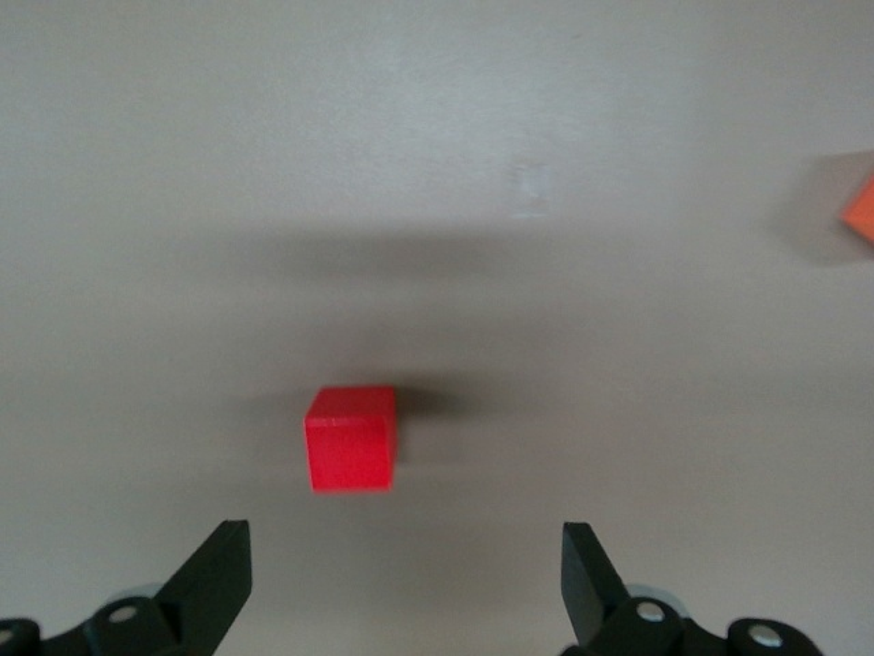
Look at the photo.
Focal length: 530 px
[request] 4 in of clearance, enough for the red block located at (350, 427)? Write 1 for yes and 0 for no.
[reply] 1
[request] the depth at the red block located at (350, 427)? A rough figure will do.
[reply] 31 cm.
